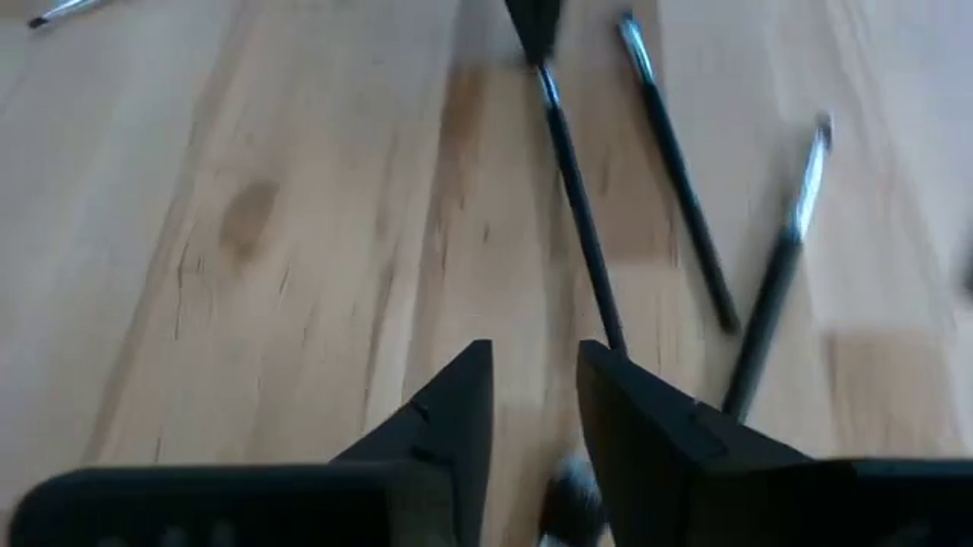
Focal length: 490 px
If the dark handle near (782, 266) is handed over to where the thin makeup brush near (535, 28) sits, which way does it travel in the image, left or right?

left

Suppose the thin makeup brush near (535, 28) is dragged straight away from the dark handle near (782, 266). Which way does it move in the camera's view, right or left?

left

